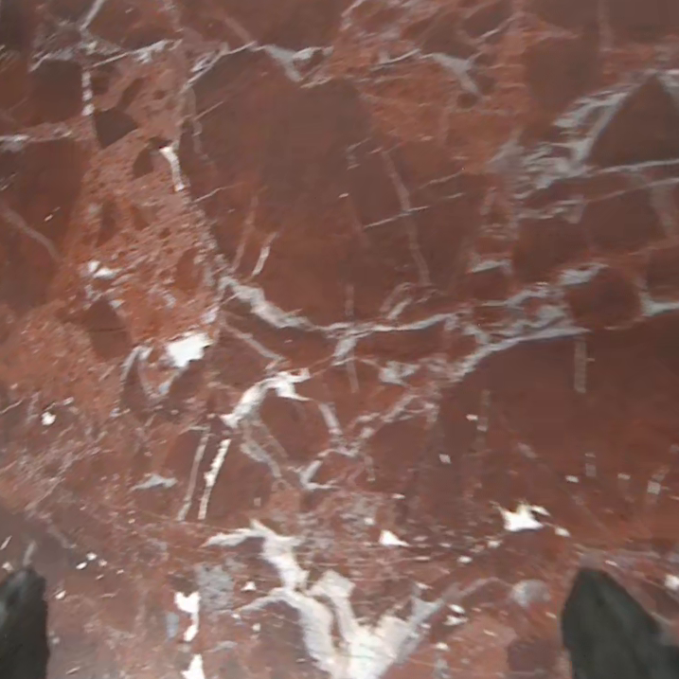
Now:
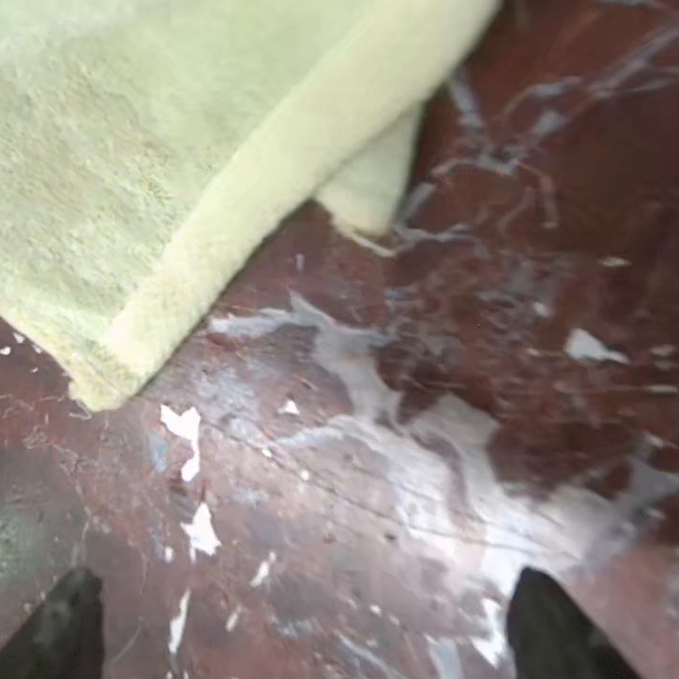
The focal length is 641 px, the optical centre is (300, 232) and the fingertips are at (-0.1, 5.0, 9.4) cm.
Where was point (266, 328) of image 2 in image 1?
[239, 539]
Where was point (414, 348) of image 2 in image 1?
[312, 546]
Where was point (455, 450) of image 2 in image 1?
[333, 601]
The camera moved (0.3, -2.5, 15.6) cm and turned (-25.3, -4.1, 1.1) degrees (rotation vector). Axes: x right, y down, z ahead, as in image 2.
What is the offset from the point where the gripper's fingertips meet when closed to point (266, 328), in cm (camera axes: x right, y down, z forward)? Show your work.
Same point in image 1: (239, 539)
Lens distortion: small, but non-square pixels can throw off triangulation
Depth by eye ≈ 14.0 cm
Right of the camera = (x − centre x) × depth / focal length = (266 − 300) × 14.0 / 641 = -0.7 cm
Down from the camera = (y − centre y) × depth / focal length = (328 − 232) × 14.0 / 641 = 2.1 cm
From the fingertips = (right, down, depth) − fingertips = (-0.7, 2.1, 14.0) − (-0.1, 5.0, 9.4) = (-0.6, -2.9, 4.6) cm
Between the fingers? no
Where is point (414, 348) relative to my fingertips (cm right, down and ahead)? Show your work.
Same point in image 1: (312, 546)
Lens distortion: small, but non-square pixels can throw off triangulation
Depth by eye ≈ 12.8 cm
Right of the camera = (x − centre x) × depth / focal length = (414 − 300) × 12.8 / 641 = 2.3 cm
Down from the camera = (y − centre y) × depth / focal length = (348 − 232) × 12.8 / 641 = 2.3 cm
From the fingertips = (right, down, depth) − fingertips = (2.3, 2.3, 12.8) − (-0.1, 5.0, 9.4) = (2.4, -2.7, 3.4) cm
Between the fingers? no
